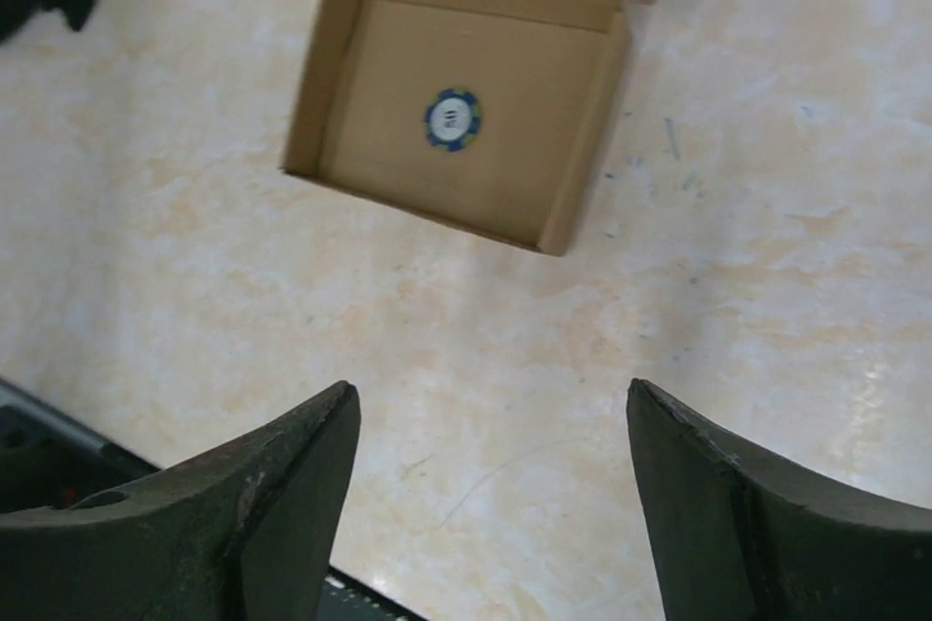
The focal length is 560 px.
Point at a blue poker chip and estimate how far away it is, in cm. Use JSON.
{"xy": [452, 117], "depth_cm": 35.6}
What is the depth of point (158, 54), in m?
0.465
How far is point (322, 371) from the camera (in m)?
0.402
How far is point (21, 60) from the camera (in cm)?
54.1
